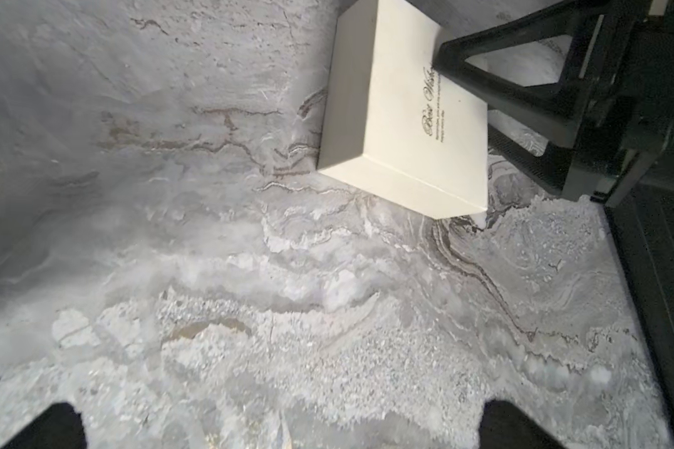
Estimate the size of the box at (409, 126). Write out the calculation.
Actual span ≈ 10.4 cm
Edges: (399, 204), (424, 15)
Apparent span = sqrt((424 - 399)^2 + (204 - 15)^2) = 191 px
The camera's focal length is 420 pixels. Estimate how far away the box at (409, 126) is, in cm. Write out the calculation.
Distance = focal length * actual span / apparent span = 420 * 10.4 / 191 = 22.9 cm
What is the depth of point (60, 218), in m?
0.155
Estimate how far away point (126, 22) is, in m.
0.180
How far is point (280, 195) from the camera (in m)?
0.206
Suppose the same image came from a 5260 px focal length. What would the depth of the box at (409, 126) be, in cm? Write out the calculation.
Distance = focal length * actual span / apparent span = 5260 * 10.4 / 191 = 286.4 cm
